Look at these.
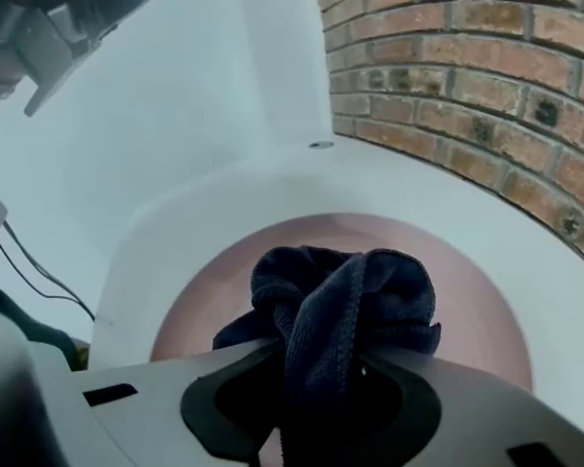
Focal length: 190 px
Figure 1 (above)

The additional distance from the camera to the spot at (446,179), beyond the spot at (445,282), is 0.14 m.
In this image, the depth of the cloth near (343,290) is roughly 0.08 m.
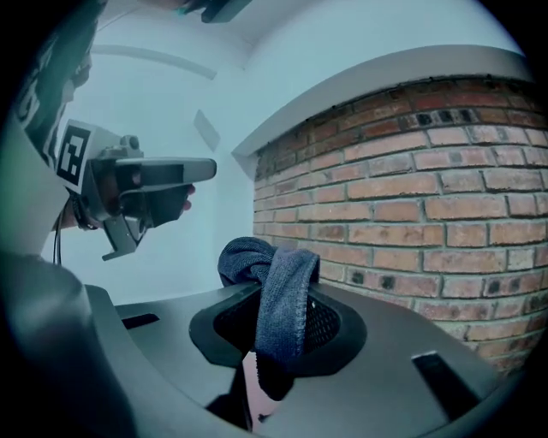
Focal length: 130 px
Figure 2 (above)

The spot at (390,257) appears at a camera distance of 0.24 m.
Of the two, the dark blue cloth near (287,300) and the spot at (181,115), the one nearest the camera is the dark blue cloth near (287,300).
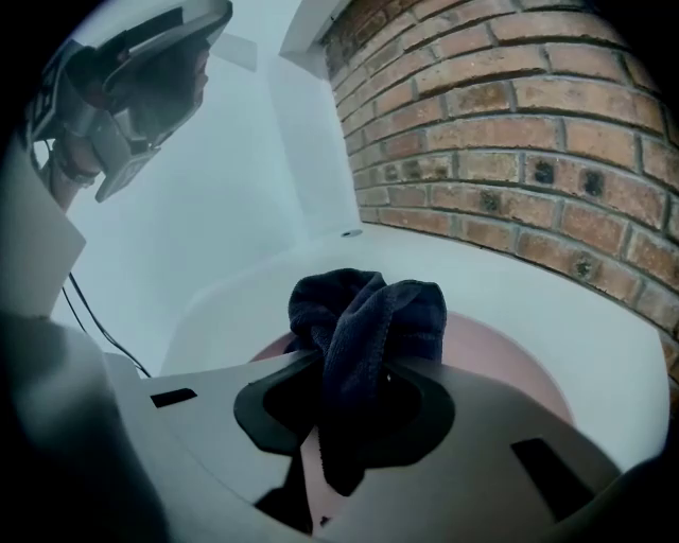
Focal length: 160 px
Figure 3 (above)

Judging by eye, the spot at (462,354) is 0.10 m from the camera.
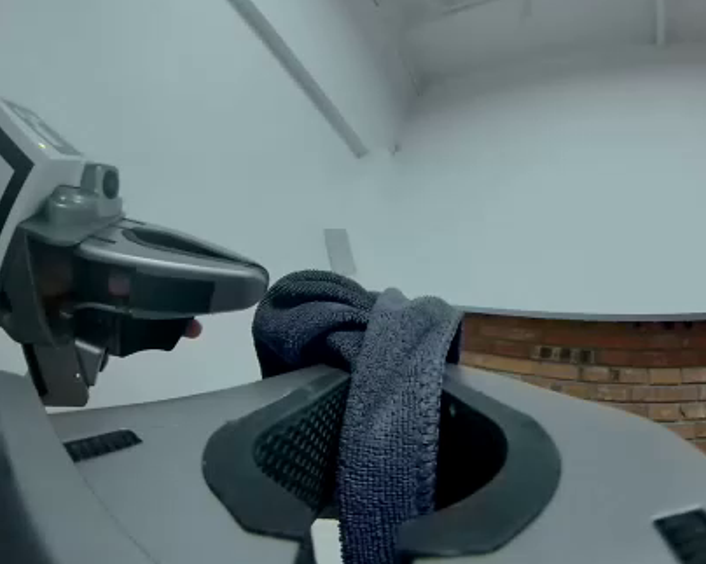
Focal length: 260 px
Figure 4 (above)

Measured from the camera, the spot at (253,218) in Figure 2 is 0.66 m away.
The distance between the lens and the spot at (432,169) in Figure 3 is 0.27 m.
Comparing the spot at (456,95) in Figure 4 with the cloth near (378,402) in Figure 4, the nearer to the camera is the cloth near (378,402) in Figure 4.
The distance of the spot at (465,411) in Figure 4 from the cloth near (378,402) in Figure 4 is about 0.03 m.
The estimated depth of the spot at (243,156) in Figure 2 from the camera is 0.65 m.
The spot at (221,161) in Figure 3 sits 0.32 m from the camera.
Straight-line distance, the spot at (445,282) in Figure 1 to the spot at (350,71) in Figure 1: 0.49 m.
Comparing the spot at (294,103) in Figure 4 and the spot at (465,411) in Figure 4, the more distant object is the spot at (294,103) in Figure 4.
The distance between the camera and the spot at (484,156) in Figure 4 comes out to 1.15 m.
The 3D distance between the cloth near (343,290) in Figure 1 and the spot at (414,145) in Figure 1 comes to 0.38 m.
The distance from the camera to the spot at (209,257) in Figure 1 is 0.22 m.
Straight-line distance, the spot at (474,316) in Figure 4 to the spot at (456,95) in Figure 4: 1.57 m.
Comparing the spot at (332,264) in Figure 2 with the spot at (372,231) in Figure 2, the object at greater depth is the spot at (332,264) in Figure 2.
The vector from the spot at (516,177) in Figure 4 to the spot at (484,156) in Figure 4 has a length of 0.24 m.
